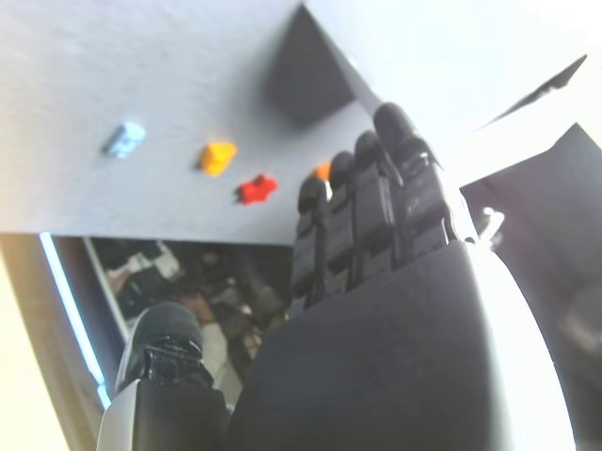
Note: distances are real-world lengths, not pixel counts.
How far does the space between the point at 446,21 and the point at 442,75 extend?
37mm

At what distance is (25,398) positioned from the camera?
39.6cm

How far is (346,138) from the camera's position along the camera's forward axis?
49.2cm

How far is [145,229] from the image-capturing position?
421 mm

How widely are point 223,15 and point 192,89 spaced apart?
6.8 cm

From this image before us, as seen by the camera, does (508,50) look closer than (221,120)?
Yes

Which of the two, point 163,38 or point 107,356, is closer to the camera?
point 163,38

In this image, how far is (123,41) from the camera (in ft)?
0.68

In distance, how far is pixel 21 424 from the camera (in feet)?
1.25

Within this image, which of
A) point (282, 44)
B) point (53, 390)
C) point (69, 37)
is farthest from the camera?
point (53, 390)

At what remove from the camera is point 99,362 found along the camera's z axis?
0.51 meters

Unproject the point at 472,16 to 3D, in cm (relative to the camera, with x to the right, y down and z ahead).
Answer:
(9.8, -14.5, 19.8)

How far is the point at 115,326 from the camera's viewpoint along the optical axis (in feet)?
1.85

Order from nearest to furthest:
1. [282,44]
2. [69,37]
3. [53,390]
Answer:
[69,37]
[282,44]
[53,390]

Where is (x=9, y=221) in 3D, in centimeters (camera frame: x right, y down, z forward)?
(-29.3, -1.7, 28.3)

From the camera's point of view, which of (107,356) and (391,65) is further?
(107,356)

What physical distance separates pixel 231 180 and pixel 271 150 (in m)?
0.07

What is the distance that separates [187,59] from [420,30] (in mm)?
175

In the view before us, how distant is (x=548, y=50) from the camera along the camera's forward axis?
18.4 centimetres

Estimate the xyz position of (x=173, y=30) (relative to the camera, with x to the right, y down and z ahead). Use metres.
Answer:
(-0.105, -0.148, 0.216)

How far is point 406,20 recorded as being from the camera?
0.700 feet

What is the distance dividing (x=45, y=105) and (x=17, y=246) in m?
0.42

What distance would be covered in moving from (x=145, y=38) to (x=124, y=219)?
0.765 feet
